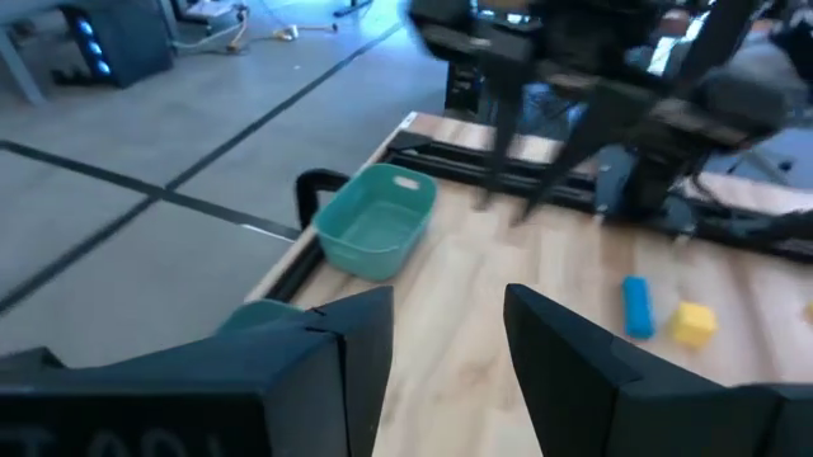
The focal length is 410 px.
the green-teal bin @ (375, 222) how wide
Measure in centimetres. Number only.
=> 11.7
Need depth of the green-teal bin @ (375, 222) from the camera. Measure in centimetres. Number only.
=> 53.9
